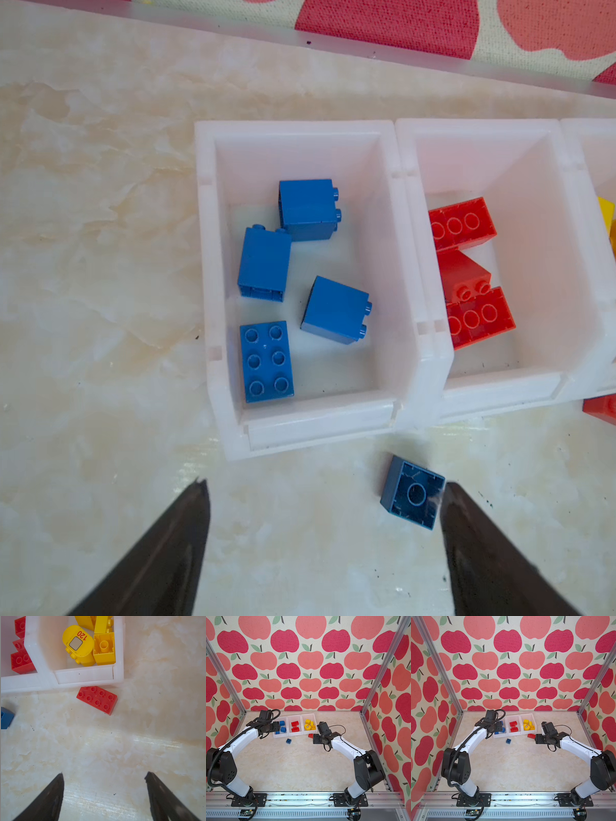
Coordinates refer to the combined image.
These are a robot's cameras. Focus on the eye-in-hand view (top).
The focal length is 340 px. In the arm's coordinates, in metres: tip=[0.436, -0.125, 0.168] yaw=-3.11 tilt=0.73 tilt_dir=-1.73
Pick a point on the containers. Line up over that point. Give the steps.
Containers: pixel (318, 426)
Spot straight below the gripper: (292, 441)
Gap right in the picture ≈ 0.015 m
Gap up in the picture ≈ 0.009 m
Picture right, in the arm's axes = (cos(yaw), sin(yaw)) = (cos(-3.11), sin(-3.11)) = (-1.000, -0.032)
Picture up, in the arm's axes = (-sin(yaw), cos(yaw)) = (0.032, -1.000)
Move = gap right × picture right + gap up × picture up = 0.015 × (-1.000, -0.032) + 0.009 × (0.032, -1.000) = (-0.015, -0.009) m
Goal = tip + move = (0.436, -0.125) + (-0.015, -0.009) = (0.421, -0.134) m
Distance to move = √((-0.015)² + (-0.009)²) = 0.017 m
Lined up already (within 0.02 m)? 0.017 < 0.02, so yes
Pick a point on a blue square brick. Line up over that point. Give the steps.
Blue square brick: pixel (413, 499)
Spot straight below the gripper: (292, 441)
Gap right in the picture ≈ 0.082 m
Gap up in the picture ≈ -0.038 m
Picture right, in the arm's axes = (cos(yaw), sin(yaw)) = (cos(-3.11), sin(-3.11)) = (-1.000, -0.032)
Picture up, in the arm's axes = (-sin(yaw), cos(yaw)) = (0.032, -1.000)
Move = gap right × picture right + gap up × picture up = 0.082 × (-1.000, -0.032) + (-0.038) × (0.032, -1.000) = (-0.083, 0.035) m
Goal = tip + move = (0.436, -0.125) + (-0.083, 0.035) = (0.353, -0.090) m
Distance to move = √((-0.083)² + 0.035²) = 0.090 m
Lined up already (within 0.02 m)? 0.090 ≥ 0.02, so no
